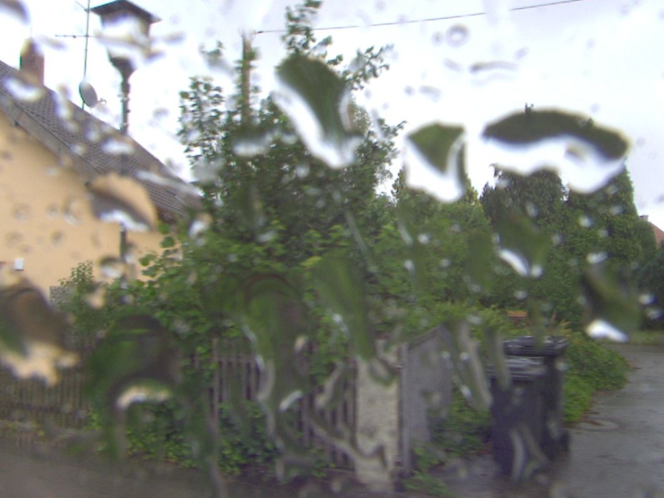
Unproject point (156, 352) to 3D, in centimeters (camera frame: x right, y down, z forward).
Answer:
(-168, 96, 604)

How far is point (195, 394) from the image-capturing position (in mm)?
5622

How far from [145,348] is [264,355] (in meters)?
1.14

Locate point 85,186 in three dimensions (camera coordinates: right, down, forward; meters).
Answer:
(-5.55, -1.33, 14.55)

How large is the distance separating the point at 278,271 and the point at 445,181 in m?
25.2

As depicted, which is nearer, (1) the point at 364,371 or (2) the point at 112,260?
(1) the point at 364,371

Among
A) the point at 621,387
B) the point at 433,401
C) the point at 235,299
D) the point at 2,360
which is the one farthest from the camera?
the point at 621,387

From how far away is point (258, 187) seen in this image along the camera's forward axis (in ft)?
19.2

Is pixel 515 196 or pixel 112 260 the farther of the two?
pixel 515 196

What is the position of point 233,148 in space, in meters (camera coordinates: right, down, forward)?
(-0.88, -0.87, 5.78)

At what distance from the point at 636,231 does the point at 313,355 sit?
32522mm

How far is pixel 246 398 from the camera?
6339mm

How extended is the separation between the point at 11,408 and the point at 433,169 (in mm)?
25937

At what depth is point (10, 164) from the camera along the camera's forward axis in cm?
1488

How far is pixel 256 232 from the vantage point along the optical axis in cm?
617

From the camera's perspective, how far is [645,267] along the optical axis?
95.9ft

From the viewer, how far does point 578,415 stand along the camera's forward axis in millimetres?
6951

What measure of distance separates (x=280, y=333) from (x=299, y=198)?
1.37m

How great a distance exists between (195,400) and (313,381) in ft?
4.17

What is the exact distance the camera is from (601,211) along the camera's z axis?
37150 millimetres

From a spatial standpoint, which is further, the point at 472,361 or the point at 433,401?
the point at 472,361

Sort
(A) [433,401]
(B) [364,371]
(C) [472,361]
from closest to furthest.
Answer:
(B) [364,371], (A) [433,401], (C) [472,361]

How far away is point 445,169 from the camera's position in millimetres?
30409
